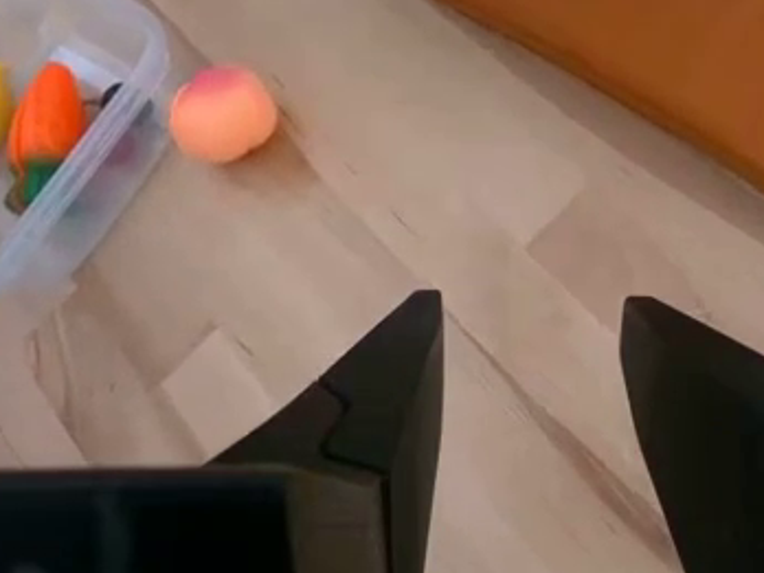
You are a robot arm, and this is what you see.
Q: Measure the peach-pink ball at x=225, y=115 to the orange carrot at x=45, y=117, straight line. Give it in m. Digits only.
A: 0.106
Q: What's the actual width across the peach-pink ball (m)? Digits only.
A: 0.053
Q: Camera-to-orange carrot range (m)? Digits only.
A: 0.380
